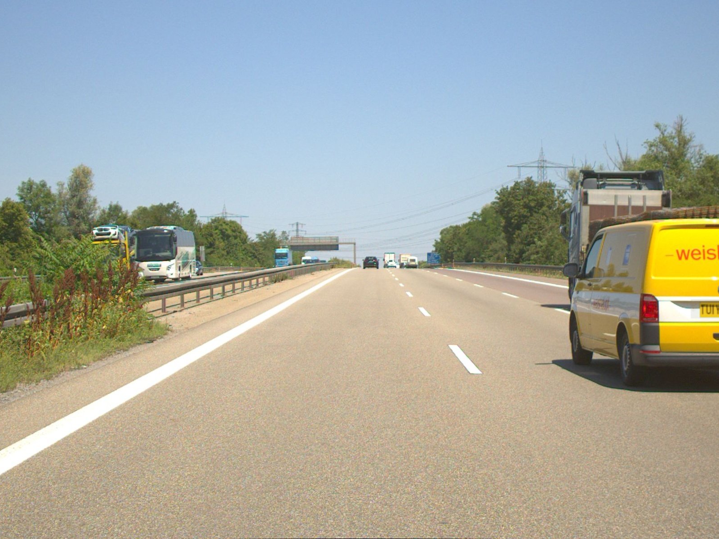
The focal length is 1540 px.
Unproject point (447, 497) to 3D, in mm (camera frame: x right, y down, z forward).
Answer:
(548, 1406, 9546)

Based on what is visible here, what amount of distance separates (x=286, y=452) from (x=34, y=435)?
2291mm

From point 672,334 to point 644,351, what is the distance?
4.19 ft

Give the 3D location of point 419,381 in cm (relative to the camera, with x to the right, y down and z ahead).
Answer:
(71, 131, 1806)

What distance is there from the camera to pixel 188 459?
11.2 metres

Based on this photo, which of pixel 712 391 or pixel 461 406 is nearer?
pixel 461 406

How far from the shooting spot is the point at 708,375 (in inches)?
617

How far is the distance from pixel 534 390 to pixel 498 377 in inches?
55.7

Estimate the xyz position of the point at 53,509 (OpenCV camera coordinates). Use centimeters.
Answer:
(-181, 141, 912)

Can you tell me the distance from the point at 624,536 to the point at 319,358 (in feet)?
44.9

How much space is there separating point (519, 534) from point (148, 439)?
489cm

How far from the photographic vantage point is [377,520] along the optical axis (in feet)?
28.7

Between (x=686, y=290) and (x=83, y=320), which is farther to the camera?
(x=83, y=320)

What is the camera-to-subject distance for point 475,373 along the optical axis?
19.5 m

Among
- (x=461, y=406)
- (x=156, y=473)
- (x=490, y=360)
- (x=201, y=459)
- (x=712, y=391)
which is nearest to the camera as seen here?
(x=156, y=473)

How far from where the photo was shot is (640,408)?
15.4m

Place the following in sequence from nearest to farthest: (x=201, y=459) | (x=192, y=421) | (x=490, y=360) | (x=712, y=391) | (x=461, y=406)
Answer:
1. (x=201, y=459)
2. (x=192, y=421)
3. (x=461, y=406)
4. (x=712, y=391)
5. (x=490, y=360)

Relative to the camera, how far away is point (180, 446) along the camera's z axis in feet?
39.2

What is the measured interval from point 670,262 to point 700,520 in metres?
7.89

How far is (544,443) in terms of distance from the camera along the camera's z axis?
12.5 m

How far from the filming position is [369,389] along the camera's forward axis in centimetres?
1704

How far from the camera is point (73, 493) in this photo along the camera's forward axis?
32.0 ft

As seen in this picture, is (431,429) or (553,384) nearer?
(431,429)
